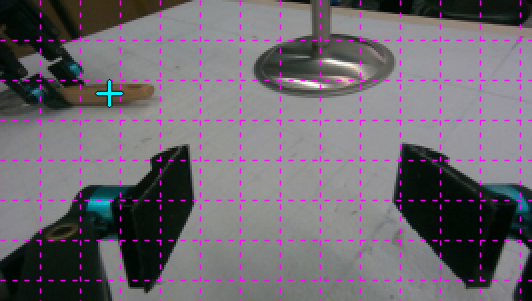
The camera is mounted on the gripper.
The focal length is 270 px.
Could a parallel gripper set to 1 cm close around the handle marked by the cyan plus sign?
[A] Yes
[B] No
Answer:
[B] No
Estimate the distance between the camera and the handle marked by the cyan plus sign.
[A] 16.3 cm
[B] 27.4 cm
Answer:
[B] 27.4 cm
